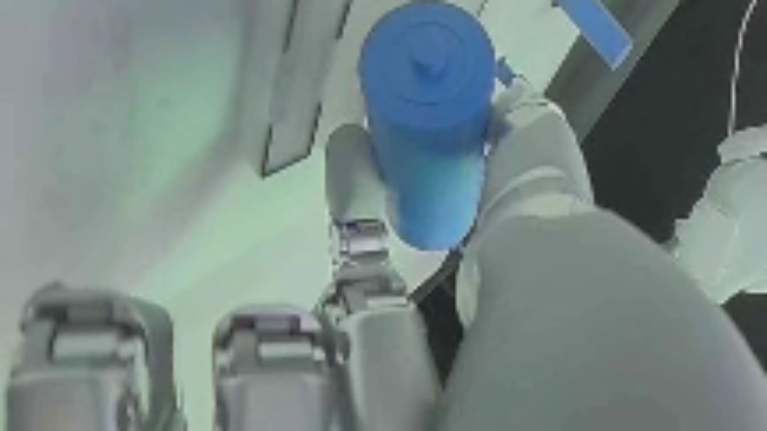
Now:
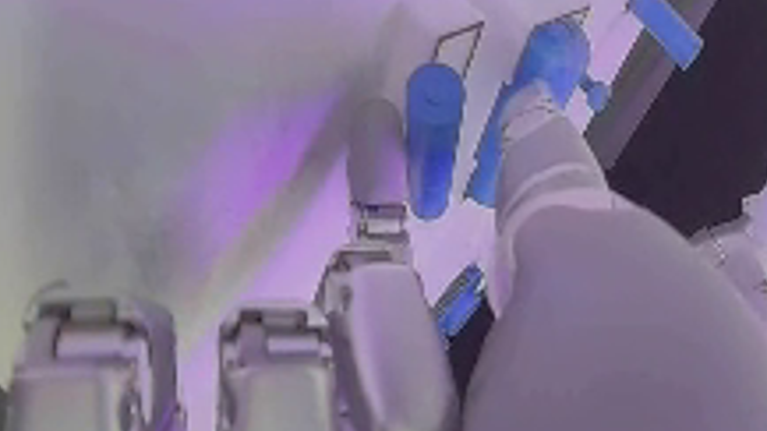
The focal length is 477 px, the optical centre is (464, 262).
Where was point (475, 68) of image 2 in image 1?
[354, 15]
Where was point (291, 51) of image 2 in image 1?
out of view
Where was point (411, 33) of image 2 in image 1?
out of view
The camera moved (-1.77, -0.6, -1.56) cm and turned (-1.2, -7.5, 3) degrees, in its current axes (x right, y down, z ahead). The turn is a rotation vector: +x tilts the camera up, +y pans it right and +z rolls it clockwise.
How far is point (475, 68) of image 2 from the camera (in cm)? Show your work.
Same point in image 1: (354, 15)
Lens distortion: too large to triangulate
Depth by eye: about 13.3 cm
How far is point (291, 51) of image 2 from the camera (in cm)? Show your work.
Same point in image 1: out of view, so can't triangulate
Depth by eye: about 9.1 cm
